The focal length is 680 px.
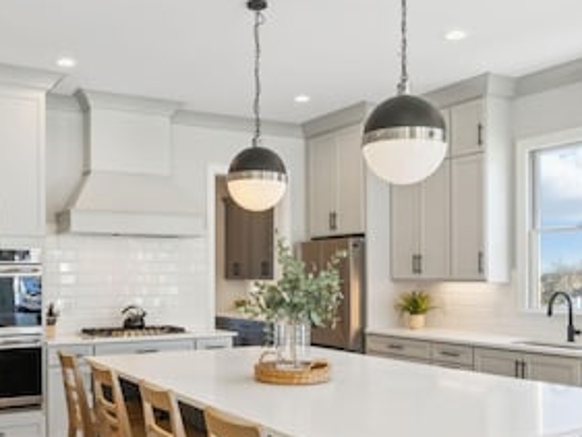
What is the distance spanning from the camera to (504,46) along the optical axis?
185 inches

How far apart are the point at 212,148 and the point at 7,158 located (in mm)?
1995

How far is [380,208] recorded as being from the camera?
618cm

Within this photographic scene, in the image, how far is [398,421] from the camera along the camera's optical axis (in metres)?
2.19

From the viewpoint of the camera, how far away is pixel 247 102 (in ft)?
19.5

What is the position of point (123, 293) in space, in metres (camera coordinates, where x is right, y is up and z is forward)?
(-1.45, -0.65, 5.77)

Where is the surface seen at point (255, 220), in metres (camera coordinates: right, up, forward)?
(-0.39, -0.03, 7.39)

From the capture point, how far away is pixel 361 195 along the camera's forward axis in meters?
6.11

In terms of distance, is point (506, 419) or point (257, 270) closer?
point (506, 419)

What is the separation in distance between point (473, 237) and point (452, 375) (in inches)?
97.1

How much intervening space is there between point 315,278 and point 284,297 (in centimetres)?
17

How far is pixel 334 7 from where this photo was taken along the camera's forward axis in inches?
155

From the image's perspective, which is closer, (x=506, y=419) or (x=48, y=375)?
(x=506, y=419)

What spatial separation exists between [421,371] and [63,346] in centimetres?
277

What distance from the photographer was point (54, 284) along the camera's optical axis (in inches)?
215

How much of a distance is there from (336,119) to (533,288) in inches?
90.2

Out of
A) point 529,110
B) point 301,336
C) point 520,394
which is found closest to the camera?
point 520,394

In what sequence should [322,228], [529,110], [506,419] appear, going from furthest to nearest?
[322,228] → [529,110] → [506,419]

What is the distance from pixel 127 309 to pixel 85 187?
1.10 meters

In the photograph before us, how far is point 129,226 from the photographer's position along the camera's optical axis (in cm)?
539

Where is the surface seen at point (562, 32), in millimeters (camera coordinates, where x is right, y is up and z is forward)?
(1653, 1130, 4421)

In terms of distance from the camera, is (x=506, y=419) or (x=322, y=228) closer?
(x=506, y=419)

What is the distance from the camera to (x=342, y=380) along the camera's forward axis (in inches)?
121
